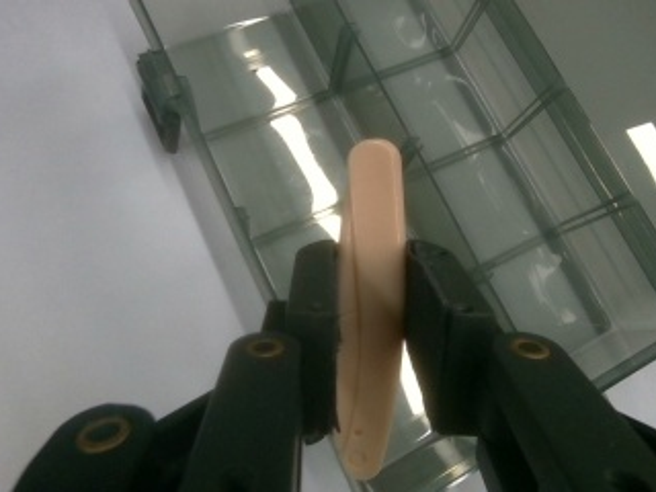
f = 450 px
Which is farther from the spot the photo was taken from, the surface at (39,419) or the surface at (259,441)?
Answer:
surface at (39,419)
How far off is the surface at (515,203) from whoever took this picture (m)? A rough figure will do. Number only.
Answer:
0.19
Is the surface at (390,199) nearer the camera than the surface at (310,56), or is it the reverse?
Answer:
surface at (390,199)
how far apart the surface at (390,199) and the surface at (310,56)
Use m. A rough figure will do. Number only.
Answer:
0.14
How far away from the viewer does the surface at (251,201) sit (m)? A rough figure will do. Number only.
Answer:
0.18
